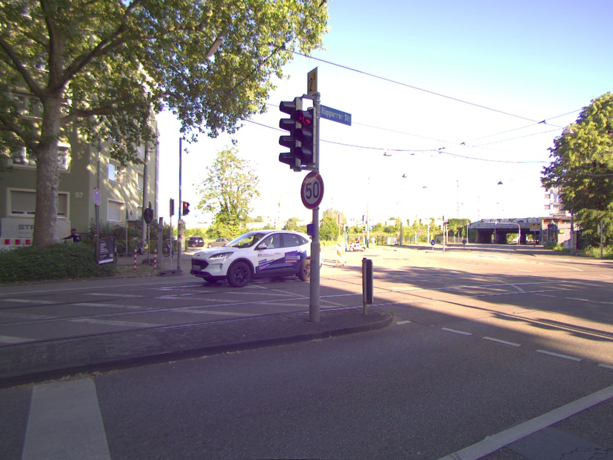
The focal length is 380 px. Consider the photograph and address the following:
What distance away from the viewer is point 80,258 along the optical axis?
13.1 meters

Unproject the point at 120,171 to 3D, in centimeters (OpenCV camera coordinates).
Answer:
(-1498, -456, 2987)

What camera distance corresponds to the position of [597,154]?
3758 centimetres

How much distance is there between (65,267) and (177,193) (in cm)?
522

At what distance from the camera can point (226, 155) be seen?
2203 inches

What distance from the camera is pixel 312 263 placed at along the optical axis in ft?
42.8

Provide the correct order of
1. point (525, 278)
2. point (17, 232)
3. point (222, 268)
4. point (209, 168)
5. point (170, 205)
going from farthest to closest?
point (209, 168) → point (17, 232) → point (170, 205) → point (525, 278) → point (222, 268)

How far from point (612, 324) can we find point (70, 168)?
27086 millimetres

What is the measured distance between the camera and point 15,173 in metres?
22.0

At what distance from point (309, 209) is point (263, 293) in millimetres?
3597

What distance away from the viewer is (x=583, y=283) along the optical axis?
12511mm

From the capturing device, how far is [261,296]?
28.7 feet

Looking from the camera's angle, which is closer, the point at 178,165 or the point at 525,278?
the point at 525,278

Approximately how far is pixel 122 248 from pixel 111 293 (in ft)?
50.6

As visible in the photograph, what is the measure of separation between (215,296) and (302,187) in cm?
373

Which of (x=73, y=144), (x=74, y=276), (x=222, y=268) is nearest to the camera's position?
(x=222, y=268)

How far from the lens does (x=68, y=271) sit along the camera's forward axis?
1270 centimetres

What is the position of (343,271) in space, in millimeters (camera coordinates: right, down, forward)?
(1455, 1584, 15000)

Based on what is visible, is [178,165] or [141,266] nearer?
[141,266]

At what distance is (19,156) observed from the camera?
25910 mm

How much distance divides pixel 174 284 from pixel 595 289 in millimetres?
11874

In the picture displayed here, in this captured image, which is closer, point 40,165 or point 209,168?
point 40,165

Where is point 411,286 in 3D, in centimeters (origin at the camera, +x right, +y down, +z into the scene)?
(298, 155, 1083)
